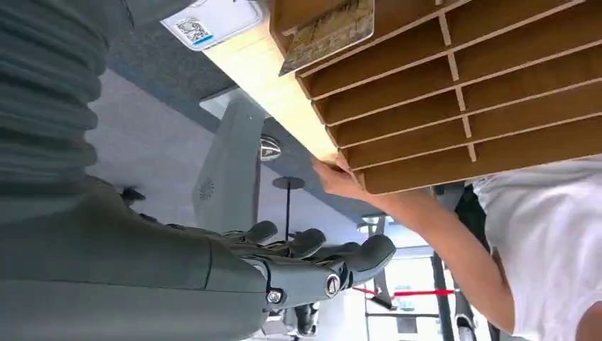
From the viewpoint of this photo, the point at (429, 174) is 0.274 m away.
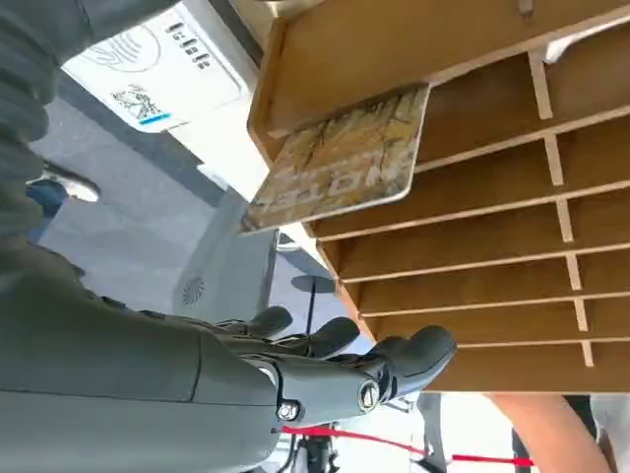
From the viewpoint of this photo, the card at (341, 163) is 0.126 m away.
